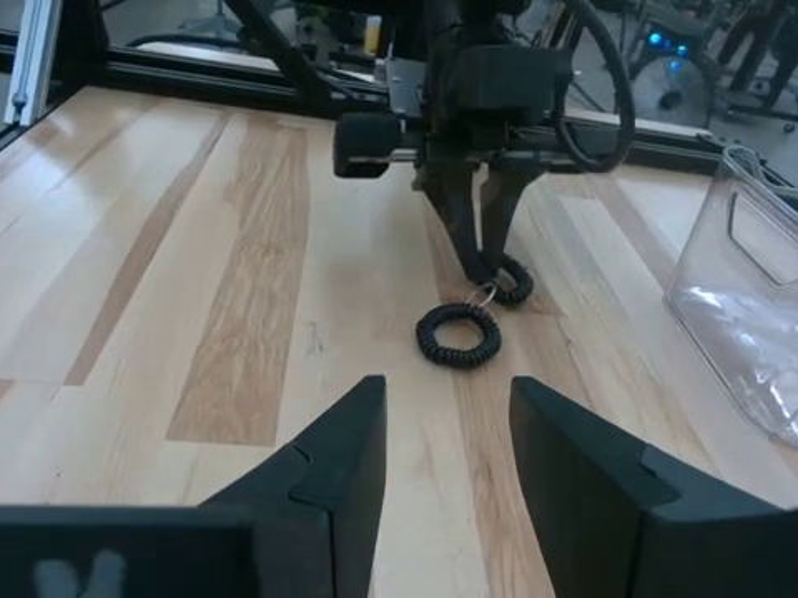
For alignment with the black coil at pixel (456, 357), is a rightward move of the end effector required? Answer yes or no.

Yes

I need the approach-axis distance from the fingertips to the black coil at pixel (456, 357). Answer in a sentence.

The approach depth from the fingertips to the black coil at pixel (456, 357) is about 0.168 m.

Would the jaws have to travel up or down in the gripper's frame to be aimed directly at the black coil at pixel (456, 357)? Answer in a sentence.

For pointing at the black coil at pixel (456, 357), the required vertical shift in the end effector's frame is down.

